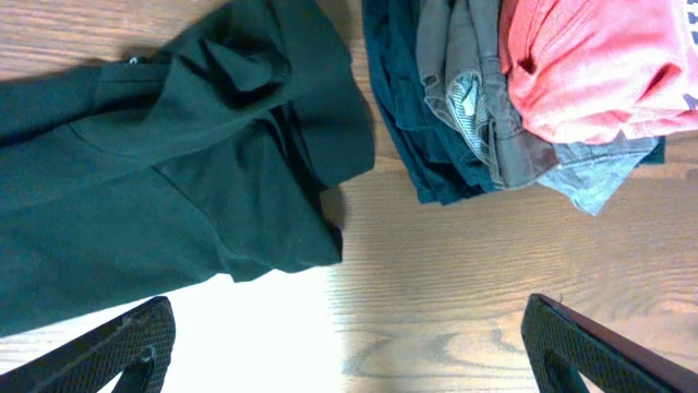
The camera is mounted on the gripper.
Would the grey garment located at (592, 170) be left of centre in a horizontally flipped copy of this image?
yes

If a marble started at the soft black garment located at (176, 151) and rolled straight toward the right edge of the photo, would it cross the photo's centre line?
yes

